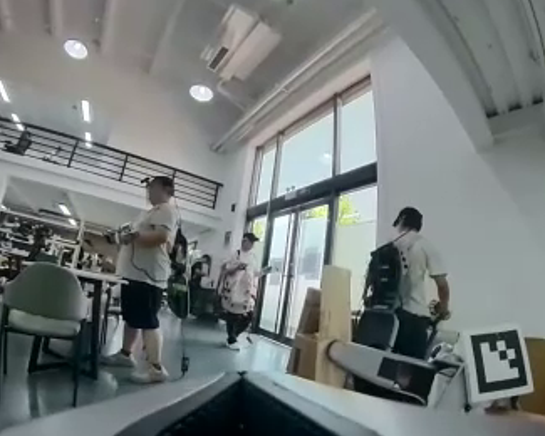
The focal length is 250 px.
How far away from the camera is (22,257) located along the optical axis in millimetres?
3338

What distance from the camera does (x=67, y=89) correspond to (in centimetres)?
499.1

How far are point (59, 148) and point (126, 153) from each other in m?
1.657

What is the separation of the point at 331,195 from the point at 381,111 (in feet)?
4.710

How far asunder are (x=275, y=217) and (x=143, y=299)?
3689 millimetres

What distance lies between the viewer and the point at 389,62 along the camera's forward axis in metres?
3.398

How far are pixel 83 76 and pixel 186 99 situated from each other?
9.380 ft

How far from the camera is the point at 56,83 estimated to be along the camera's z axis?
15.776 ft

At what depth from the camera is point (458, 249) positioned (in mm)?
2132

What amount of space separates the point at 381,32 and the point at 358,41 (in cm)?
40.3

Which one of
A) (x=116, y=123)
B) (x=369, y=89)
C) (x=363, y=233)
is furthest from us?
(x=116, y=123)

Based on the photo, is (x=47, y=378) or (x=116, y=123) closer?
(x=47, y=378)

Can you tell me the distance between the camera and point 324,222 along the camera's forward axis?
4.089 metres

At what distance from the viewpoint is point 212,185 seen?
22.931 feet

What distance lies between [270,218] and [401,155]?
2.896m

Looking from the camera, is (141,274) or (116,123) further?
(116,123)

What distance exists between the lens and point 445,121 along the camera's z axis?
2.549 metres

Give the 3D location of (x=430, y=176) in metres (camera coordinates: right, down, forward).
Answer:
(1.690, -0.466, 2.560)

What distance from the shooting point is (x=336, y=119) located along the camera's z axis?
4.466m

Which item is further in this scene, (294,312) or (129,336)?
(294,312)

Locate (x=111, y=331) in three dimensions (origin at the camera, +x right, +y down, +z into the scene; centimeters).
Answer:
(-199.7, 139.4, 257.2)

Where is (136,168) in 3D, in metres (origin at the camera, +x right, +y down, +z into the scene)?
(-3.335, -1.305, 5.756)

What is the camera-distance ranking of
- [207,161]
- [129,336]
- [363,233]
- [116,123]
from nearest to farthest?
1. [129,336]
2. [363,233]
3. [116,123]
4. [207,161]
